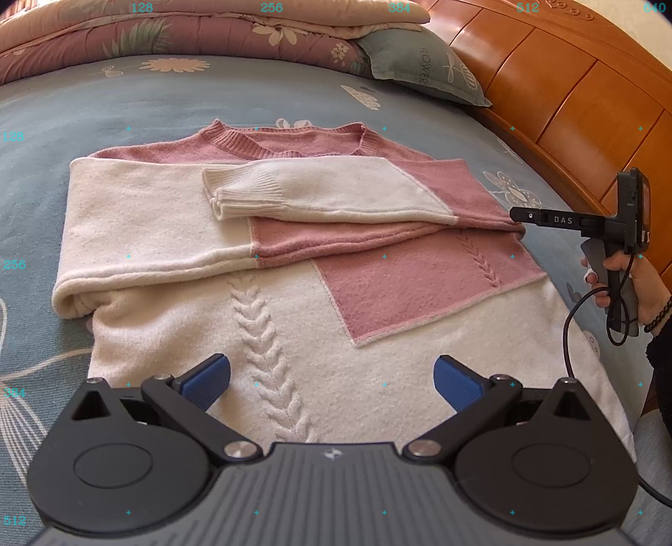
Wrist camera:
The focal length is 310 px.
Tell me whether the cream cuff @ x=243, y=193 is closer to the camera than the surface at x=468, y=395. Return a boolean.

False

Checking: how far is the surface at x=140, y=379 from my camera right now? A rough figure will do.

About 126 mm.

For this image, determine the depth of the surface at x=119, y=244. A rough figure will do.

About 163 mm.

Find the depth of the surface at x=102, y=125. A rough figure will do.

About 255 mm.

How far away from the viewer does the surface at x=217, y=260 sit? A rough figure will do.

About 180 mm.

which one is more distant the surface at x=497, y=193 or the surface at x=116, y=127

The surface at x=497, y=193.

